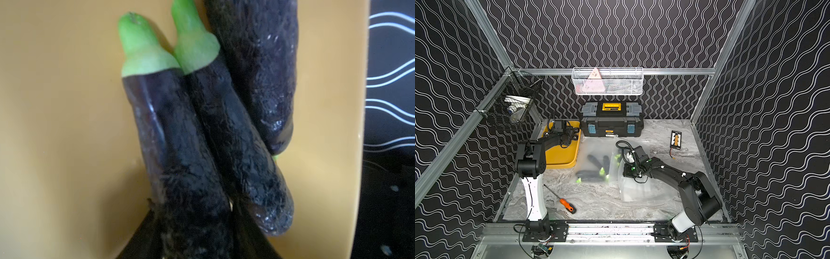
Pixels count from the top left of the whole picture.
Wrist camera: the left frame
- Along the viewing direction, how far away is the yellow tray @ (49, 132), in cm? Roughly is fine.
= 5
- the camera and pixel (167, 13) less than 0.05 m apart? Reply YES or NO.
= NO
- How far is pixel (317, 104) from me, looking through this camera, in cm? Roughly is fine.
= 11
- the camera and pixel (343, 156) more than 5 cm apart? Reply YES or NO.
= YES
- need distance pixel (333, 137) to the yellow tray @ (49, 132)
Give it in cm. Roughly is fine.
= 16
